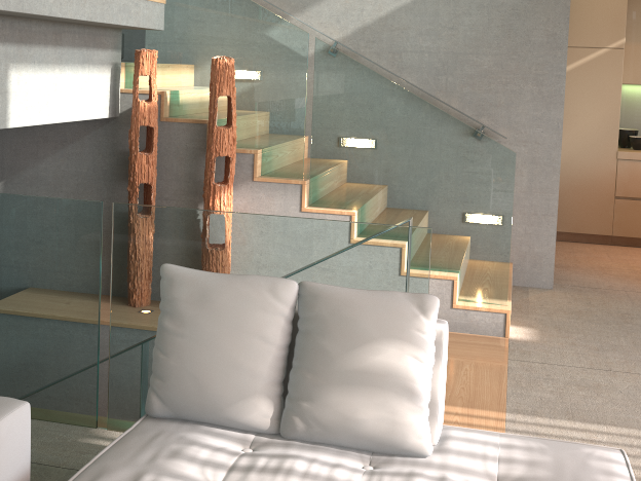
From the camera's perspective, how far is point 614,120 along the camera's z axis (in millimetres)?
8517

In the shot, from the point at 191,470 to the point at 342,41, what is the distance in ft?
15.6

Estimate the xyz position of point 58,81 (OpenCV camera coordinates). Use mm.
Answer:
(-1488, -895, 5041)

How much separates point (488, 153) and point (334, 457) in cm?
304

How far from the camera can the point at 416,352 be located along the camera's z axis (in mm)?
2899

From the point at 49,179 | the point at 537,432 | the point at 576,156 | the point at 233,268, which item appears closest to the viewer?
the point at 233,268

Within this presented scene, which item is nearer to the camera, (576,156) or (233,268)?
(233,268)

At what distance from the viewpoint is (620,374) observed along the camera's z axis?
16.5 ft

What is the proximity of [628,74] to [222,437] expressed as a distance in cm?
688

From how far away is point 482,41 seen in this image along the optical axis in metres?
6.67

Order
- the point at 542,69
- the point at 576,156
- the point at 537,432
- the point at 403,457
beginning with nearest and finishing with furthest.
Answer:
the point at 403,457 → the point at 537,432 → the point at 542,69 → the point at 576,156

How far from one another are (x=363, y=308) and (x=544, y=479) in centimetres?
73

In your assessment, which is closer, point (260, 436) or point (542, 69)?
point (260, 436)

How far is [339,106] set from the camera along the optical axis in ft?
18.5

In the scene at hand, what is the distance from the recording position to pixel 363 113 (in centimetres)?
563

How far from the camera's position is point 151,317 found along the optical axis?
12.6 feet

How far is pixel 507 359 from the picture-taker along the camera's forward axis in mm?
5201

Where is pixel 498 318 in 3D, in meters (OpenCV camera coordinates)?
(1.07, 0.46, 5.59)

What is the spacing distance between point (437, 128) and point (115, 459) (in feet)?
11.0

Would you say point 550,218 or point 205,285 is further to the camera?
point 550,218

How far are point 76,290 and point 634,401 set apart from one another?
2.75m

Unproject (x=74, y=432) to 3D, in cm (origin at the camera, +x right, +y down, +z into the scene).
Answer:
(-104, 80, 393)

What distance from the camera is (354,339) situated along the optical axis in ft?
9.60
